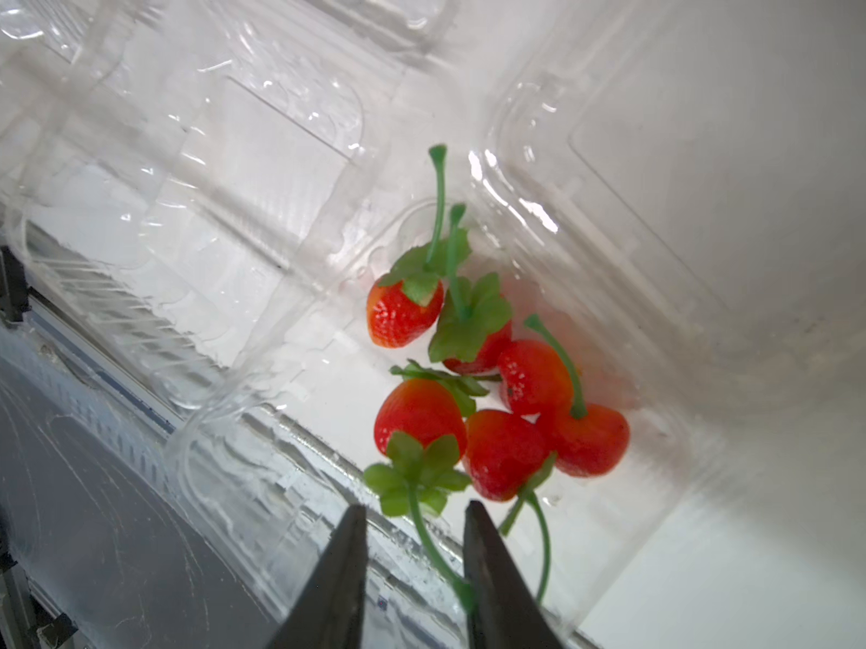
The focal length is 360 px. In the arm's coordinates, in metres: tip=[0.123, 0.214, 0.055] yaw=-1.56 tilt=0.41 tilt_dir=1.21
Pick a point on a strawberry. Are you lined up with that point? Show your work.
Strawberry: pixel (506, 454)
Where the gripper would land: (455, 420)
Error right in the picture ~ 0.022 m
Error up in the picture ~ 0.013 m, ignoring height (the point only appears below the landing spot because of the viewpoint)
Picture right, in the arm's axes = (cos(yaw), sin(yaw)) = (cos(-1.56), sin(-1.56)) = (0.011, -1.000)
Picture up, in the arm's axes = (-sin(yaw), cos(yaw)) = (1.000, 0.011)
Move = error right * picture right + error up * picture up = 0.022 * (0.011, -1.000) + 0.013 * (1.000, 0.011) = (0.013, -0.022) m
New position = tip + move = (0.123, 0.214) + (0.013, -0.022) = (0.136, 0.192) m
Length of the move = sqrt(0.013**2 + (-0.022)**2) = 0.026 m
Lined up (within 0.02 m)? 0.026 >= 0.02, so no
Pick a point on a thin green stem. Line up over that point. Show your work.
Thin green stem: pixel (579, 411)
Where the gripper would land: (455, 420)
Error right in the picture ~ 0.040 m
Error up in the picture ~ 0.021 m
Picture right, in the arm's axes = (cos(yaw), sin(yaw)) = (cos(-1.56), sin(-1.56)) = (0.011, -1.000)
Picture up, in the arm's axes = (-sin(yaw), cos(yaw)) = (1.000, 0.011)
Move = error right * picture right + error up * picture up = 0.040 * (0.011, -1.000) + 0.021 * (1.000, 0.011) = (0.021, -0.040) m
New position = tip + move = (0.123, 0.214) + (0.021, -0.040) = (0.144, 0.174) m
Length of the move = sqrt(0.021**2 + (-0.040)**2) = 0.045 m
Lined up before the move (within 0.02 m)? 0.045 >= 0.02, so no
